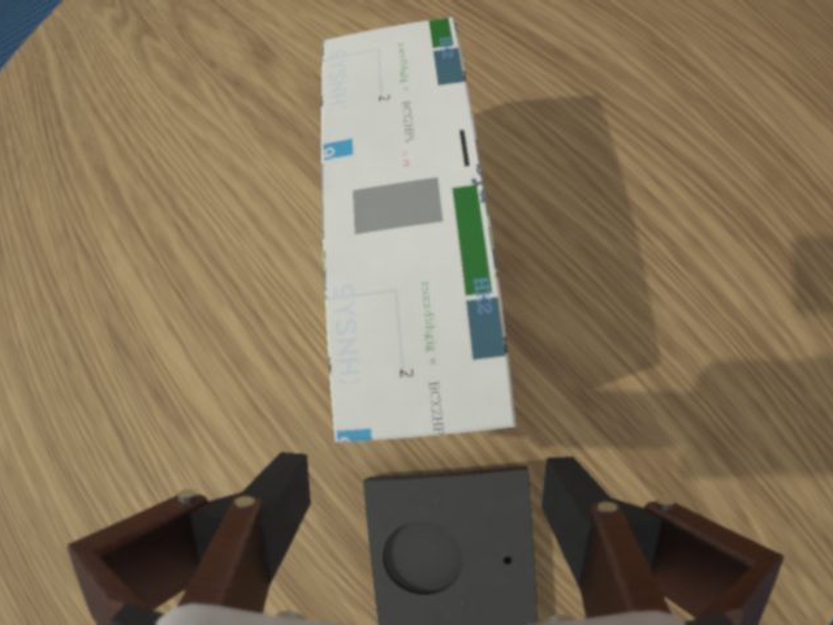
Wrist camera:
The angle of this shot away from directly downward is 14 deg.
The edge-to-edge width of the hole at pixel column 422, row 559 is 36 millimeters.
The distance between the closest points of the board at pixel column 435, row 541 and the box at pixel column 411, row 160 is 22 millimeters.
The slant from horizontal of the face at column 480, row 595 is 0 deg.
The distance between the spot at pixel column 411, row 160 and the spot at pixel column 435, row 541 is 158 millimeters.
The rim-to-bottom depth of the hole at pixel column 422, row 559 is 5 millimeters.
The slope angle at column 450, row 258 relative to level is 0 deg.
